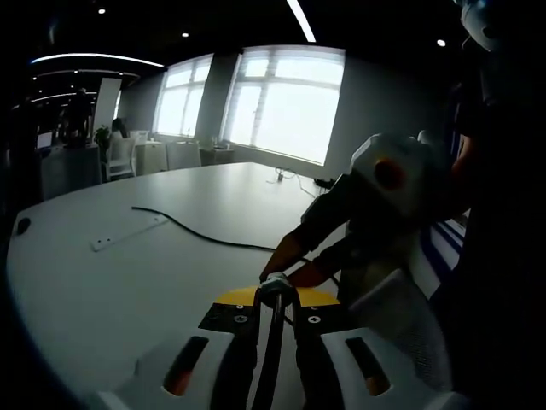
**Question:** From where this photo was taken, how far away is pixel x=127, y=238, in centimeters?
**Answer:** 38.9 cm

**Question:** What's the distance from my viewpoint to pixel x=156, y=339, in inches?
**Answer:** 7.4 in

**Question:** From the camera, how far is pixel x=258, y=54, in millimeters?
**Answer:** 2233 mm

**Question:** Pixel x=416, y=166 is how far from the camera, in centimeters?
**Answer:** 9.9 cm

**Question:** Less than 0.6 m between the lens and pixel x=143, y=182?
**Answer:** no

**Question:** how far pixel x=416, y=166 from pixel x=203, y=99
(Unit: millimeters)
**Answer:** 3654 mm

